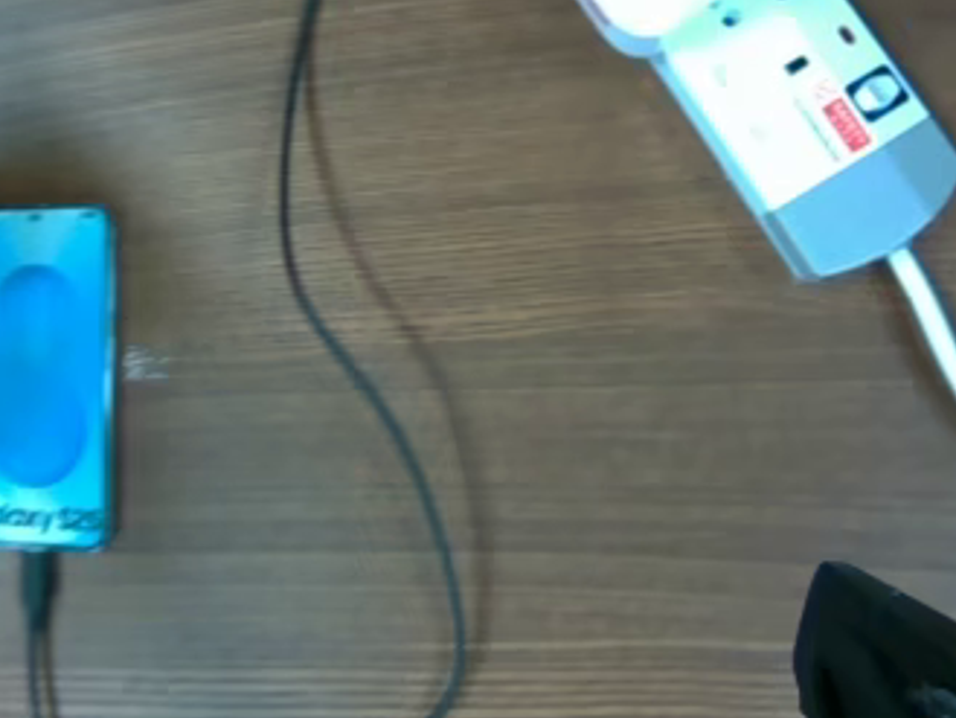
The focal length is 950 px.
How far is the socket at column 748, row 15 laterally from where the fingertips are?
0.143 m right

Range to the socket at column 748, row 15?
around 0.337 m

